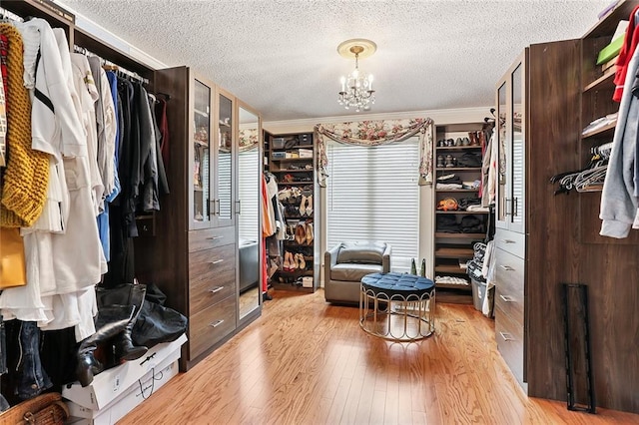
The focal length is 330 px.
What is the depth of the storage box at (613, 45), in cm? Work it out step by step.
Edges: (628, 21), (599, 65)
Physical span ≈ 25.4 cm
Apparent span = √((628 - 599)² + (65 - 21)²) = 53 px
Depth = focal length · physical span / apparent span = 330 · 25.4 / 53 = 158.2 cm
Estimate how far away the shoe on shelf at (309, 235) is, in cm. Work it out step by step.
Edges: (308, 222), (309, 244)
Physical span ≈ 29.3 cm
Apparent span = √((309 - 308)² + (244 - 222)²) = 22 px
Depth = focal length · physical span / apparent span = 330 · 29.3 / 22 = 439.5 cm
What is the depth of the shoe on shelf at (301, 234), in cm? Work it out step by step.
Edges: (300, 223), (300, 244)
Physical span ≈ 27.7 cm
Apparent span = 244 - 223 = 21 px
Depth = focal length · physical span / apparent span = 330 · 27.7 / 21 = 435.3 cm
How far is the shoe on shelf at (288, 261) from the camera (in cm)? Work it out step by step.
Edges: (288, 251), (287, 270)
Physical span ≈ 24.9 cm
Apparent span = √((288 - 287)² + (270 - 251)²) = 19 px
Depth = focal length · physical span / apparent span = 330 · 24.9 / 19 = 432.5 cm
